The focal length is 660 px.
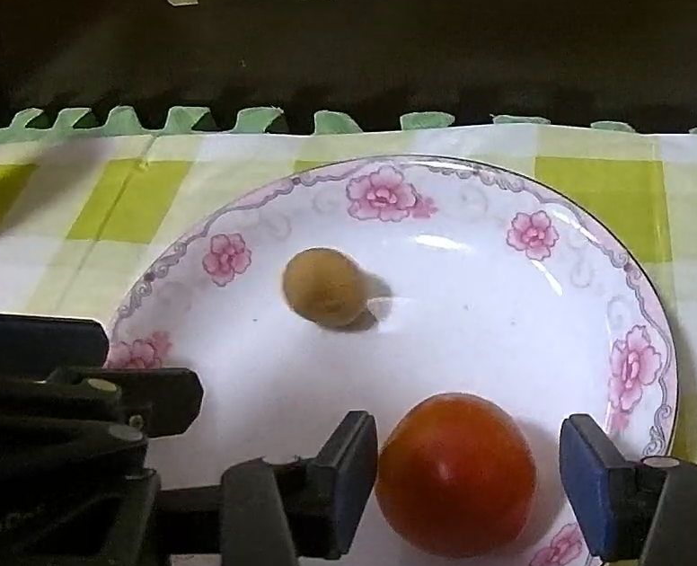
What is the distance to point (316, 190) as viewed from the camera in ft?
0.843

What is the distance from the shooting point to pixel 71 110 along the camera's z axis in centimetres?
40.1

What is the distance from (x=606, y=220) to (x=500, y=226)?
0.049 m

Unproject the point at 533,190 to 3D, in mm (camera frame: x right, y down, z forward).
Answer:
(64, -33, 227)

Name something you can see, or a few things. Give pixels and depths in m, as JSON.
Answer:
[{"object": "red fruit", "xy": [457, 473], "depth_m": 0.156}]

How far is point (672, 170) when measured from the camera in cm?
25.9

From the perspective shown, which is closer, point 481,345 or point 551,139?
point 481,345

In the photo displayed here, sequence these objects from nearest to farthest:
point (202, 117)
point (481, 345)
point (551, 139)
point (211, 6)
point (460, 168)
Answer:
point (481, 345), point (460, 168), point (551, 139), point (211, 6), point (202, 117)

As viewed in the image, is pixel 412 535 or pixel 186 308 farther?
pixel 186 308

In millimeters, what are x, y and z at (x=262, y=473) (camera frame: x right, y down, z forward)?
(-13, 28, 97)

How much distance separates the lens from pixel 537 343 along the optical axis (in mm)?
215

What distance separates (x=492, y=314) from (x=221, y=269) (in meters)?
0.102

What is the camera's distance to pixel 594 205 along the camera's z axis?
25.7 cm

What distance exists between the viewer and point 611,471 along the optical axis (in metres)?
0.098

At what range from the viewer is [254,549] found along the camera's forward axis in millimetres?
75

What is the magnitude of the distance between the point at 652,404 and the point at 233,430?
0.133 meters

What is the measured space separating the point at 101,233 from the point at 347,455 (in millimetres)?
237

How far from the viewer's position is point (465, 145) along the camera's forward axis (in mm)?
290
